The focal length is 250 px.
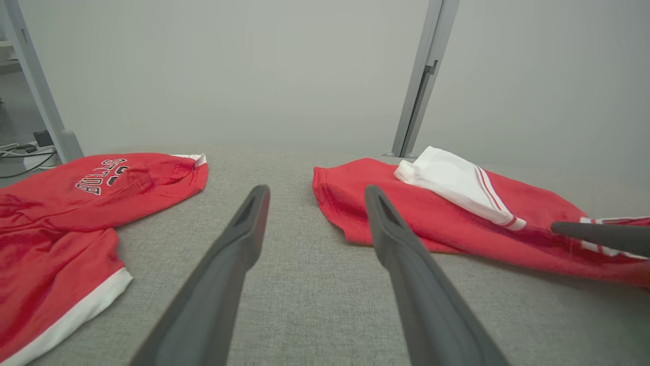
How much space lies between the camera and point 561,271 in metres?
0.21

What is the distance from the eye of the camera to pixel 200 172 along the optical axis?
1.085ft

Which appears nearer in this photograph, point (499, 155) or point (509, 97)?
point (509, 97)

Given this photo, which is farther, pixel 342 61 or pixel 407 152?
pixel 407 152

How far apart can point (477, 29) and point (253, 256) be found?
0.74 meters

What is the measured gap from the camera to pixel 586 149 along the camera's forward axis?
2.389ft

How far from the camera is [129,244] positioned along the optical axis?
22.2cm

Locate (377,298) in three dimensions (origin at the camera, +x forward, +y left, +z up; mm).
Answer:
(197, -43, -98)

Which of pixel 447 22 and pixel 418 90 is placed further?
pixel 418 90

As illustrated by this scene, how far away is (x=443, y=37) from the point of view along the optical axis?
0.59m

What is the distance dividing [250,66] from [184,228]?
19.88 inches

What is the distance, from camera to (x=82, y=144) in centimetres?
73.7

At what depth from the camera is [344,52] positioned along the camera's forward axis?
0.61m

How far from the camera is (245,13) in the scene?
1.854 feet

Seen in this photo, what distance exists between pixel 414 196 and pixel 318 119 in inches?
18.69

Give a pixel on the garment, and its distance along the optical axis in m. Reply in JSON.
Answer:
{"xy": [432, 212], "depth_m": 0.264}

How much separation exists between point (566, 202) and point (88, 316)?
18.67 inches

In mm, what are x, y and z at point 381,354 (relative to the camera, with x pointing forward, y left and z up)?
(164, -39, -121)
